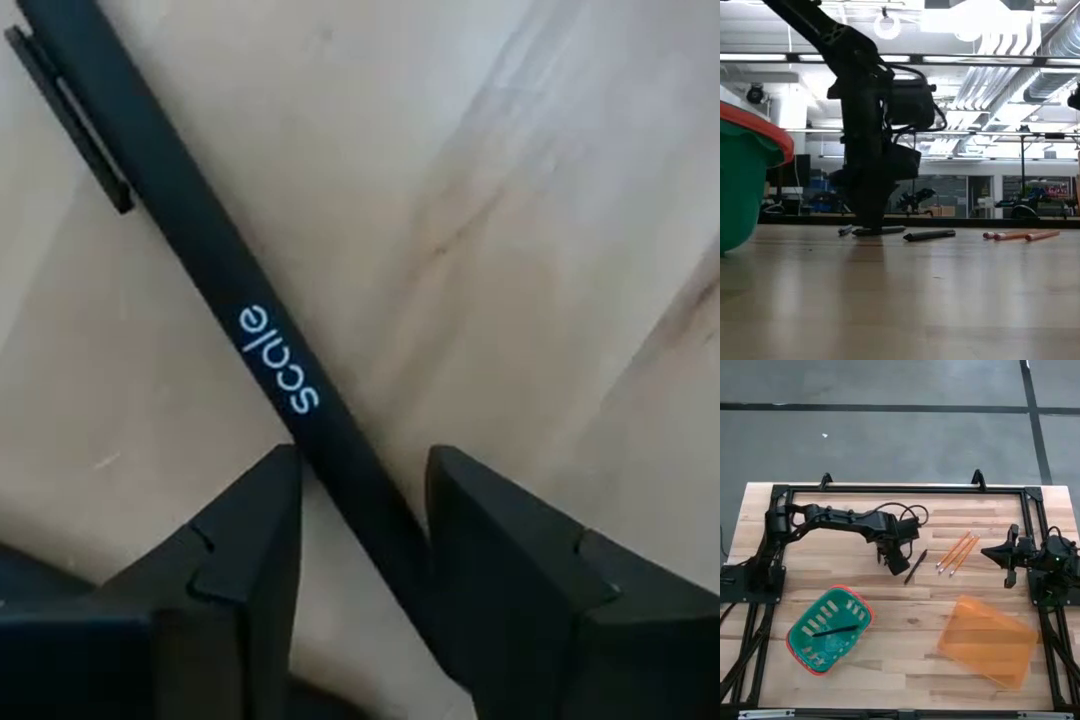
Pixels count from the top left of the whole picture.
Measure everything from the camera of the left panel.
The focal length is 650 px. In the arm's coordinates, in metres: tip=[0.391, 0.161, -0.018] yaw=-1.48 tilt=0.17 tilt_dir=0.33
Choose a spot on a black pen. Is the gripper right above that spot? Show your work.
Black pen: at (275, 361)
Going straight down, the gripper lands at: (376, 478)
Gap right in the picture ≈ -0.016 m
Gap up in the picture ≈ 0.022 m
Picture right, in the arm's axes = (cos(yaw), sin(yaw)) = (cos(-1.48), sin(-1.48)) = (0.091, -0.996)
Picture up, in the arm's axes = (-sin(yaw), cos(yaw)) = (0.996, 0.091)
Move = gap right · picture right + gap up · picture up = -0.016 · (0.091, -0.996) + 0.022 · (0.996, 0.091) = (0.020, 0.018) m
New position = tip + move = (0.391, 0.161) + (0.020, 0.018) = (0.411, 0.179) m
Length of the move = √(0.020² + 0.018²) = 0.027 m
Lined up (within 0.02 m)? 0.027 ≥ 0.02, so no
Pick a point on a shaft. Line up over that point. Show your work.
Shaft: at (352, 480)
Going straight down, the gripper lands at: (376, 478)
Gap right in the picture ≈ -0.005 m
Gap up in the picture ≈ 0.002 m
Picture right, in the arm's axes = (cos(yaw), sin(yaw)) = (cos(-1.48), sin(-1.48)) = (0.091, -0.996)
Picture up, in the arm's axes = (-sin(yaw), cos(yaw)) = (0.996, 0.091)
Move = gap right · picture right + gap up · picture up = -0.005 · (0.091, -0.996) + 0.002 · (0.996, 0.091) = (0.002, 0.005) m
New position = tip + move = (0.391, 0.161) + (0.002, 0.005) = (0.393, 0.166) m
Length of the move = √(0.002² + 0.005²) = 0.005 m
Lined up to begin with (within 0.02 m)? 0.005 < 0.02, so yes
